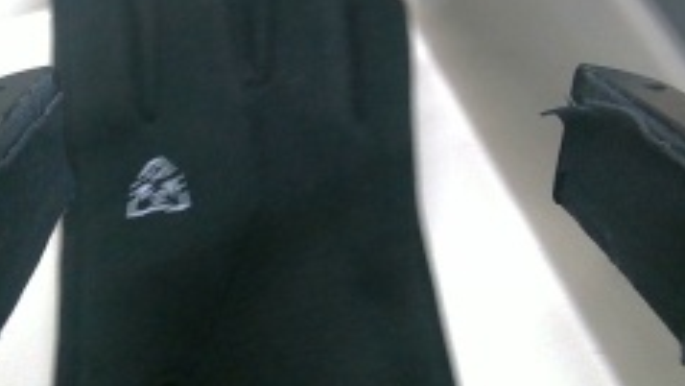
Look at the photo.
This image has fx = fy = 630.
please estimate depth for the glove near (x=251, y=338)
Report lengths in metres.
0.164

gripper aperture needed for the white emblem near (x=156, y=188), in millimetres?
16

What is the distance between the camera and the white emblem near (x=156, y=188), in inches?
6.9

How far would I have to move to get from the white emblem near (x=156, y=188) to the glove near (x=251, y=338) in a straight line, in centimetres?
4.8

